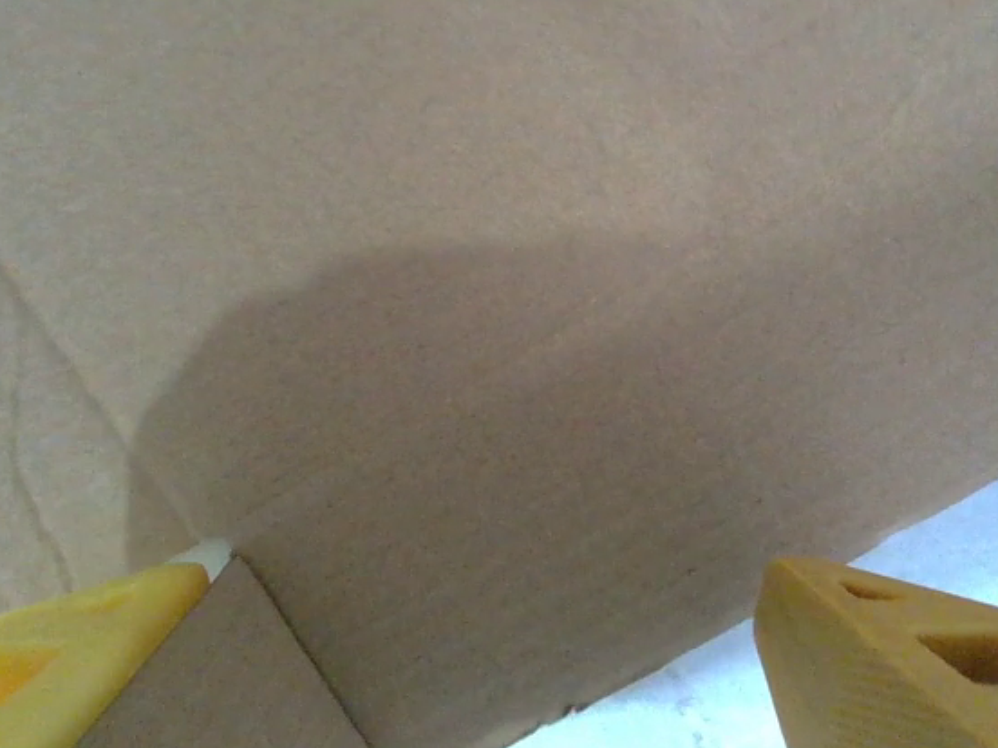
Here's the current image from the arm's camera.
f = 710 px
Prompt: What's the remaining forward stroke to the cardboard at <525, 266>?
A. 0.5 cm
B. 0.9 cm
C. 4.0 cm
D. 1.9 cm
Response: D. 1.9 cm

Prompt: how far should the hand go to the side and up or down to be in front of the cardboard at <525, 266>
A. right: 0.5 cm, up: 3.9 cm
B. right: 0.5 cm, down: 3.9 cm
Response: A. right: 0.5 cm, up: 3.9 cm

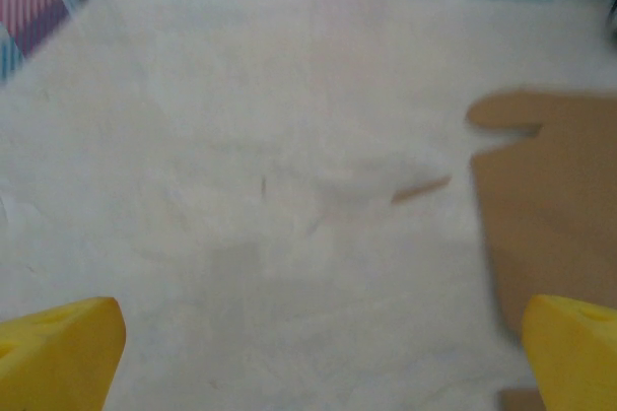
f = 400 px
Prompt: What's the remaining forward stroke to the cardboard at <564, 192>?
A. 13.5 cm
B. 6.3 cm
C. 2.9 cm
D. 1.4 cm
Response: A. 13.5 cm

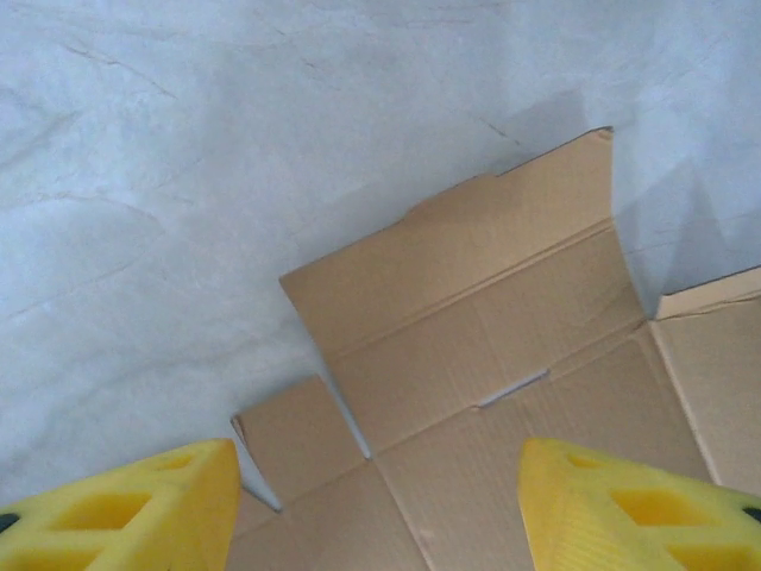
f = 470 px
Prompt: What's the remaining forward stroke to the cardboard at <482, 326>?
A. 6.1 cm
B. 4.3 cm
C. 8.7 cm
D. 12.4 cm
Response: D. 12.4 cm

